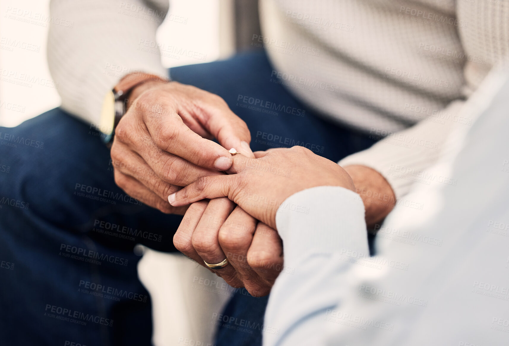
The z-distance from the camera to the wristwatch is 35.2 cm.
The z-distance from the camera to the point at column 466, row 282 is 15.9 cm.
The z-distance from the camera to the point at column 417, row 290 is 16.3 cm.
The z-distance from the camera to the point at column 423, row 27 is 35.3 cm.
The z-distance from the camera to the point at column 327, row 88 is 39.0 cm.
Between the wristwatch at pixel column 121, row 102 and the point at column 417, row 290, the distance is 28.8 cm.
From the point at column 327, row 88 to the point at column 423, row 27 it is 10.0 cm.
